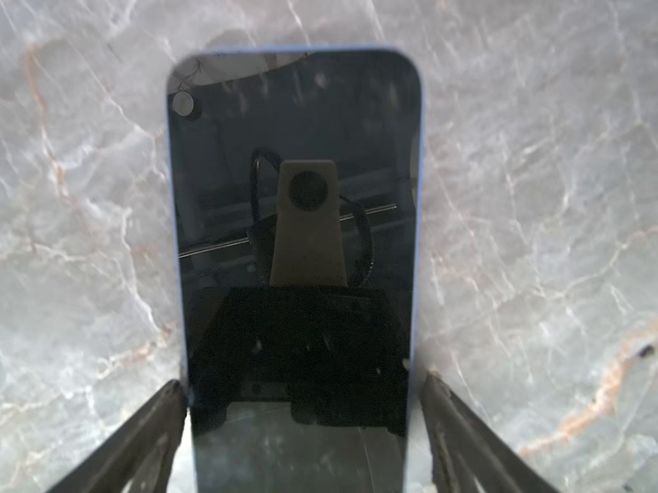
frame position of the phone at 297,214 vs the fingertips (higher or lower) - higher
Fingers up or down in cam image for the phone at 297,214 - up
